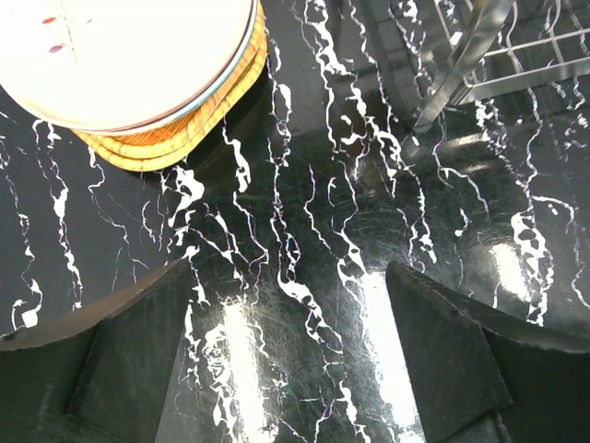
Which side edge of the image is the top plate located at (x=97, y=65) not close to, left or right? right
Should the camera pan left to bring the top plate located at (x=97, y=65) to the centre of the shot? yes
